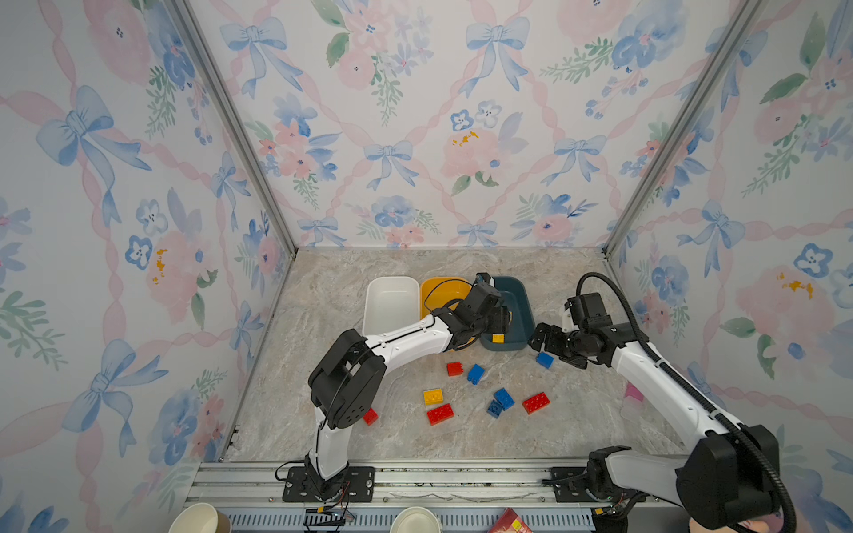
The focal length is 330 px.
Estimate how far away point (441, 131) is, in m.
0.931
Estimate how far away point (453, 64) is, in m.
0.813
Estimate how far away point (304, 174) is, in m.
1.034
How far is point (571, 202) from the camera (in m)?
1.118
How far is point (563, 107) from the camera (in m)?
0.886
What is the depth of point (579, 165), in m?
1.014
